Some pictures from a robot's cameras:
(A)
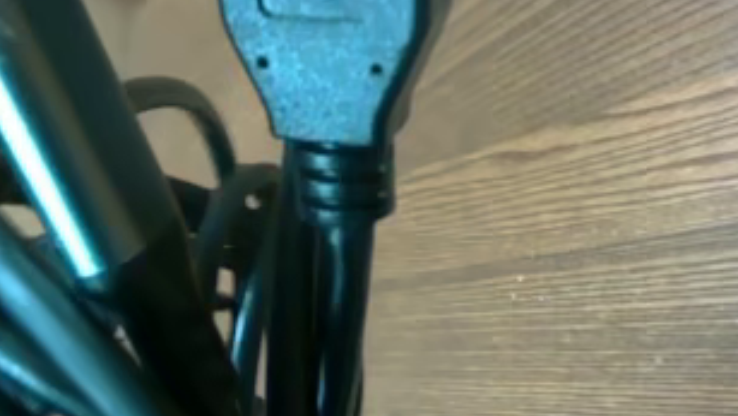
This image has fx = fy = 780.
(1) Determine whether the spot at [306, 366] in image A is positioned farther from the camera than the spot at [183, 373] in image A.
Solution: yes
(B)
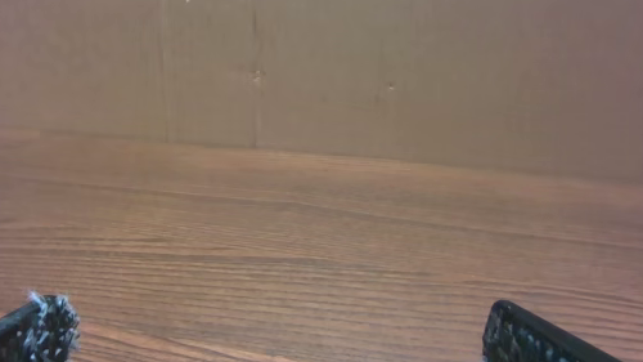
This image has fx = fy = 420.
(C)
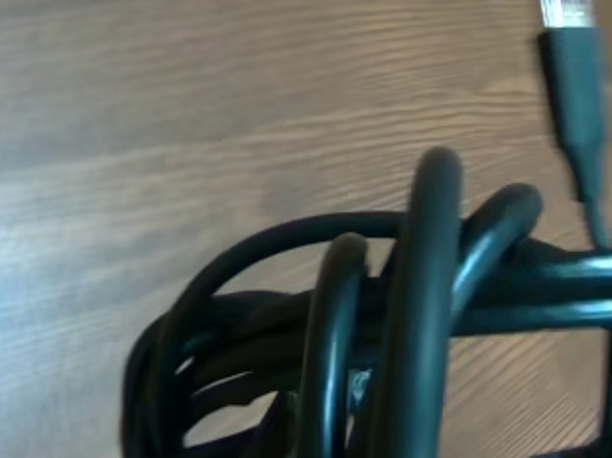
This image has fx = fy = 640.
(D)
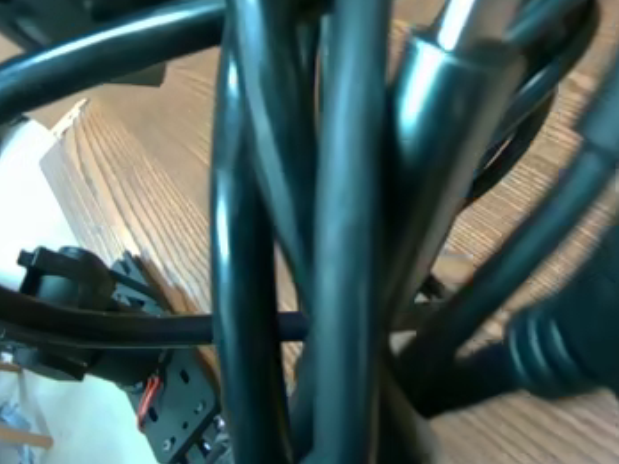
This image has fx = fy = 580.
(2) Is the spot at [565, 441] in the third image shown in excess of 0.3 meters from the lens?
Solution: yes
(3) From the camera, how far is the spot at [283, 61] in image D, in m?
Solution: 0.064
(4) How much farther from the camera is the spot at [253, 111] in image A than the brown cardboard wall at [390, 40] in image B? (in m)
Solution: 0.192
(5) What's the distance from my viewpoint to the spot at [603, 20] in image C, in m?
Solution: 0.749
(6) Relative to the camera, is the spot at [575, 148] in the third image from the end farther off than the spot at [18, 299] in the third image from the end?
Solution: yes
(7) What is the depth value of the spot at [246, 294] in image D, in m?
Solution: 0.069
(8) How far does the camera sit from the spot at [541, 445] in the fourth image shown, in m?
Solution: 0.329
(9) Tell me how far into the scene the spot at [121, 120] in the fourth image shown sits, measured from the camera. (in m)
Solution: 0.828
